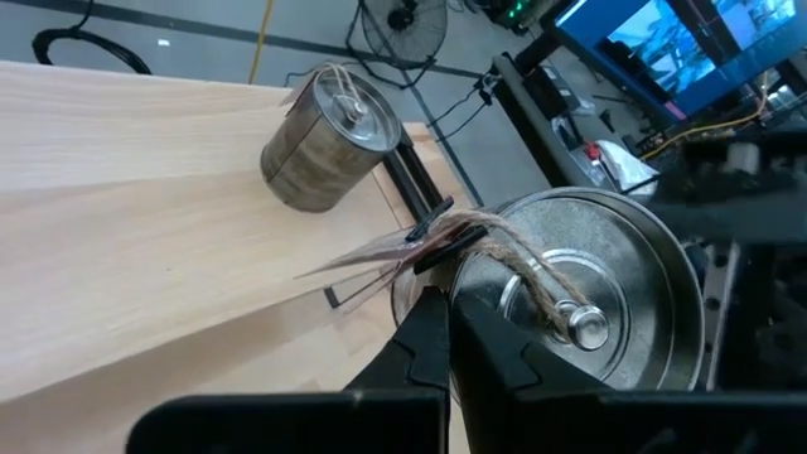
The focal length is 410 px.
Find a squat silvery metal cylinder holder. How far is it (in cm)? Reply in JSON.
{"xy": [337, 134], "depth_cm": 27.5}
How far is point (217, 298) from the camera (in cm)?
26.1
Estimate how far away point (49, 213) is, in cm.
22.3
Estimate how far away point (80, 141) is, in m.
0.251
